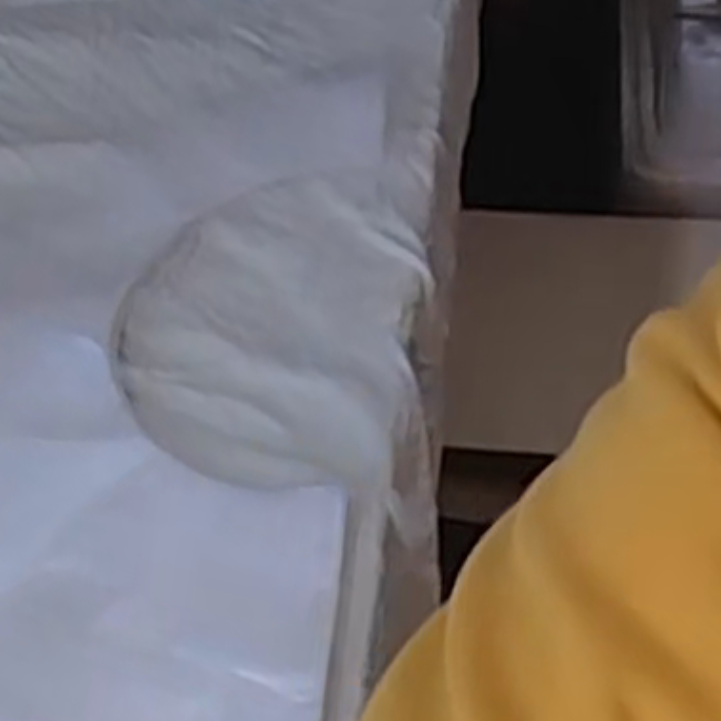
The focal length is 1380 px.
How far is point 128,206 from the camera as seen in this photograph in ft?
2.000

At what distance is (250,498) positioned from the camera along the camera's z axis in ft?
1.644

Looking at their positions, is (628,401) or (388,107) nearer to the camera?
(628,401)

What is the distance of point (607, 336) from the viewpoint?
960mm

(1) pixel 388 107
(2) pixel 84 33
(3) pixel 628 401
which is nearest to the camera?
(3) pixel 628 401

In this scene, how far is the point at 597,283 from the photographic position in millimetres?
942

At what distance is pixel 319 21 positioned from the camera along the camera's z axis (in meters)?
0.706

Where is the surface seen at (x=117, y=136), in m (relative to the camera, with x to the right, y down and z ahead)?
(-0.116, -0.107, 0.656)

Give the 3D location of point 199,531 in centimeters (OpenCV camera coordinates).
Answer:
(-5.8, 6.1, 49.2)

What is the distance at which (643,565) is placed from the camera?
30.1cm

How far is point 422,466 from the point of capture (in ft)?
1.677

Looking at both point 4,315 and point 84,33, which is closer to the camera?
point 4,315

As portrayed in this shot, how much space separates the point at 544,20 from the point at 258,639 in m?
0.727

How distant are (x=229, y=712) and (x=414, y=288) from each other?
0.202 metres

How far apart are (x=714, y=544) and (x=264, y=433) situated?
9.81 inches

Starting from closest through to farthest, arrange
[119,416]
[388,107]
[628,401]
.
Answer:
[628,401] → [119,416] → [388,107]

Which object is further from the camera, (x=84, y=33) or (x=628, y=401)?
(x=84, y=33)

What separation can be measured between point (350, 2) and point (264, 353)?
0.249 meters

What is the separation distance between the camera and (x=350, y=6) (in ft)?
2.332

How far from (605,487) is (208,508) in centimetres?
21.6

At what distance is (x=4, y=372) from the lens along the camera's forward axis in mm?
538

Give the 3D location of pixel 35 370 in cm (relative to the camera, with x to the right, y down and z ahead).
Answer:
(-12.7, 0.4, 53.8)

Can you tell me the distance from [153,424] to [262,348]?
54 mm
